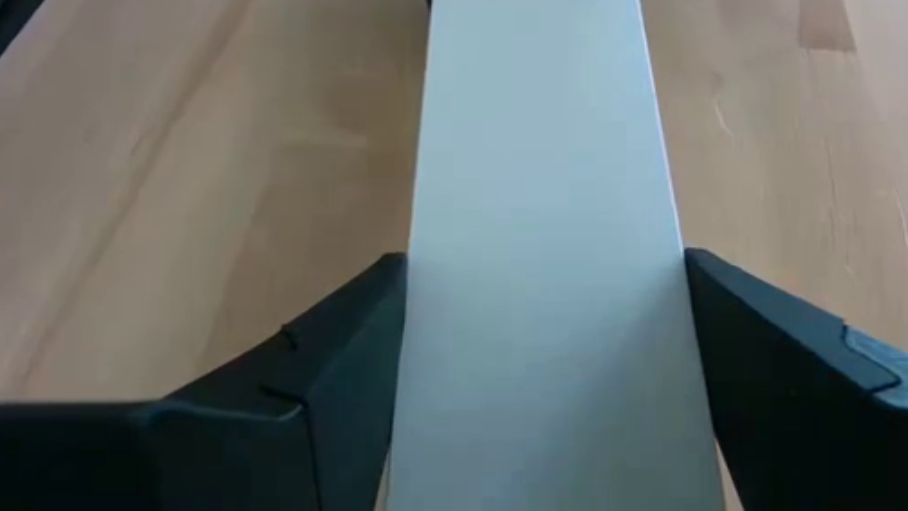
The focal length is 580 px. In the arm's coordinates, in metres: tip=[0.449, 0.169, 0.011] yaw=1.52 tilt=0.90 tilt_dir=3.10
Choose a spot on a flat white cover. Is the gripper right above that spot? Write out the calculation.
Flat white cover: at (538, 204)
Where the gripper would land: (567, 282)
Gap right in the image ≈ -0.006 m
Gap up in the image ≈ 0.013 m
Image right, in the arm's axes = (cos(yaw), sin(yaw)) = (cos(1.52), sin(1.52)) = (0.051, 0.999)
Image up, in the arm's axes = (-sin(yaw), cos(yaw)) = (-0.999, 0.051)
Move = gap right · image right + gap up · image up = -0.006 · (0.051, 0.999) + 0.013 · (-0.999, 0.051) = (-0.013, -0.005) m
Goal = tip + move = (0.449, 0.169) + (-0.013, -0.005) = (0.436, 0.164) m
Distance to move = √((-0.013)² + (-0.005)²) = 0.014 m
Lined up (within 0.02 m)? 0.014 < 0.02, so yes
